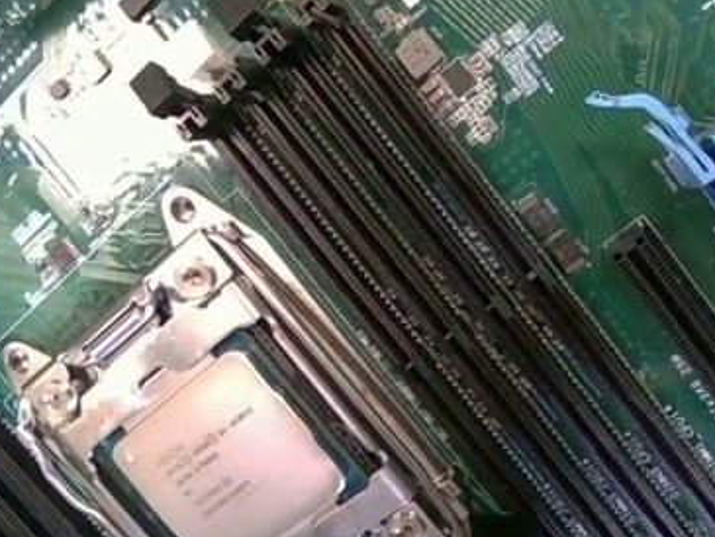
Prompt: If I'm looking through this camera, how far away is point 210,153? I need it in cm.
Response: 16

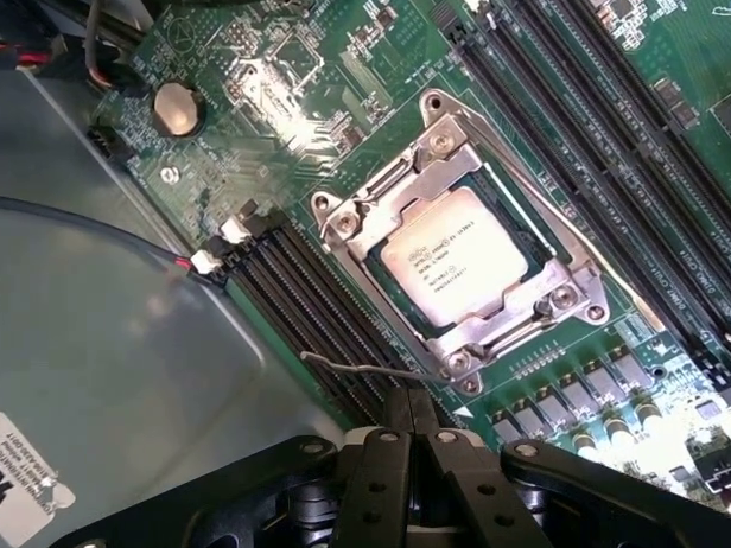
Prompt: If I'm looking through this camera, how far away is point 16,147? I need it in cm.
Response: 17

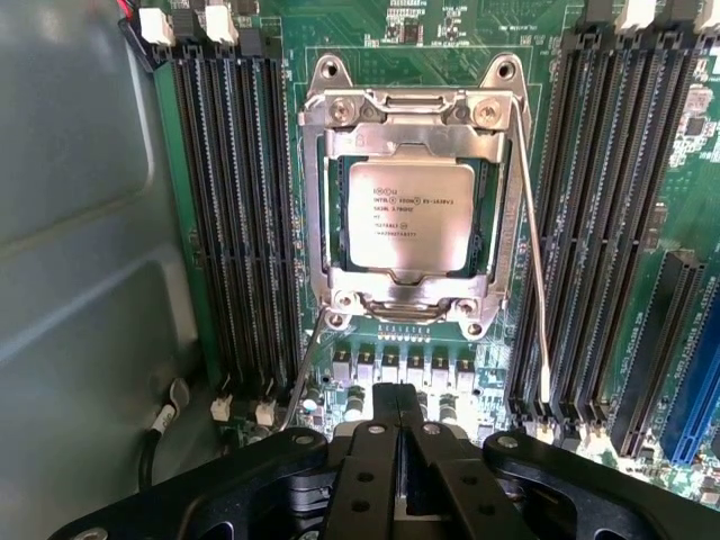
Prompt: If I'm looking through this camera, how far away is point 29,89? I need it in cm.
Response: 11

